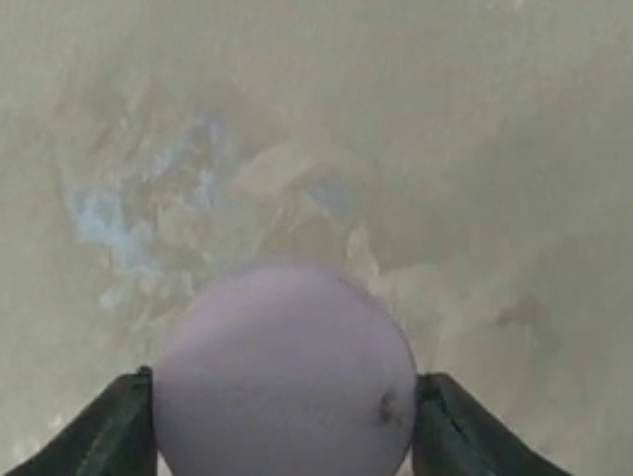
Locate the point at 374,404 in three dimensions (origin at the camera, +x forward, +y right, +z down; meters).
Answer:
(0.134, 0.007, 0.021)

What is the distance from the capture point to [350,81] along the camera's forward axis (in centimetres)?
22.7

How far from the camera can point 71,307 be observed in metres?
0.241

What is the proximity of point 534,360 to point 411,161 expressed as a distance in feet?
0.158

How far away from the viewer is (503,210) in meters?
0.216

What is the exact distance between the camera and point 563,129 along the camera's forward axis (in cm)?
21.4

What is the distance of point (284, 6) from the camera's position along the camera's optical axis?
23.3 centimetres

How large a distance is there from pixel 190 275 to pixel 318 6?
0.066 metres

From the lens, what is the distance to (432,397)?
5.15 inches

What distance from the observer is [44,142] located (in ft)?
0.807

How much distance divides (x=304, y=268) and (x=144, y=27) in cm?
12.2

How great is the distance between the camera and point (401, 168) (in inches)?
8.76

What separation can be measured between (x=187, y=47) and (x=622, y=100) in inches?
3.76

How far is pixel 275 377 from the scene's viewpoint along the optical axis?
0.134 m

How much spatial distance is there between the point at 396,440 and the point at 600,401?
8.5 centimetres

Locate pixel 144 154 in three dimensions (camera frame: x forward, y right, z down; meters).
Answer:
(0.239, -0.039, -0.019)

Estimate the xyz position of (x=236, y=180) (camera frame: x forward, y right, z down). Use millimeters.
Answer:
(232, -18, -13)
